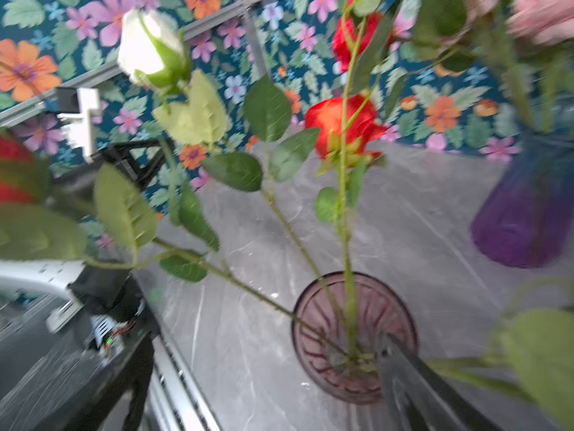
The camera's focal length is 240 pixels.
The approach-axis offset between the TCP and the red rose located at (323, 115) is 17.3 cm.
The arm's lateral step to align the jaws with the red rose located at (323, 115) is 5.8 cm right.
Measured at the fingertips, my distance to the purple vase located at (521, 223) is 43.6 cm.
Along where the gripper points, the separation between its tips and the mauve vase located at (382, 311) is 8.9 cm.
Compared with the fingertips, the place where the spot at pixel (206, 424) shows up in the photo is lower.
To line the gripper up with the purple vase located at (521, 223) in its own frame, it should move 36.4 cm right and 8.3 cm down.
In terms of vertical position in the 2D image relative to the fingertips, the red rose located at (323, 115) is further up.
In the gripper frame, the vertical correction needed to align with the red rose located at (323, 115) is 5.8 cm up.
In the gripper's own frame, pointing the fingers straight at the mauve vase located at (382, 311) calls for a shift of 10.6 cm right and 8.5 cm down.
